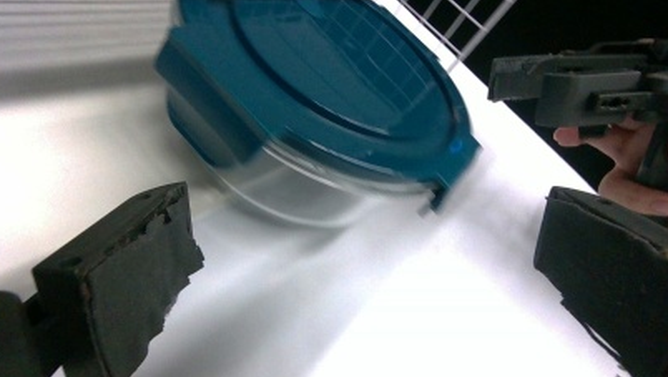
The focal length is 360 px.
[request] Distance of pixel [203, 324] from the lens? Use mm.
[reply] Roughly 148 mm.
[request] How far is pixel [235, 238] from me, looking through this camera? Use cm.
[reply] Pixel [235, 238] sits about 17.7 cm away.
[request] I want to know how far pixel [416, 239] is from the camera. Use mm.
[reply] 242 mm from the camera.
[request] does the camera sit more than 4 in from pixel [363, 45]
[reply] yes
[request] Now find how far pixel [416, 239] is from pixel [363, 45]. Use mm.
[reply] 129 mm or so.
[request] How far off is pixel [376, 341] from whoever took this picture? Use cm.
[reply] Pixel [376, 341] sits about 18.4 cm away.
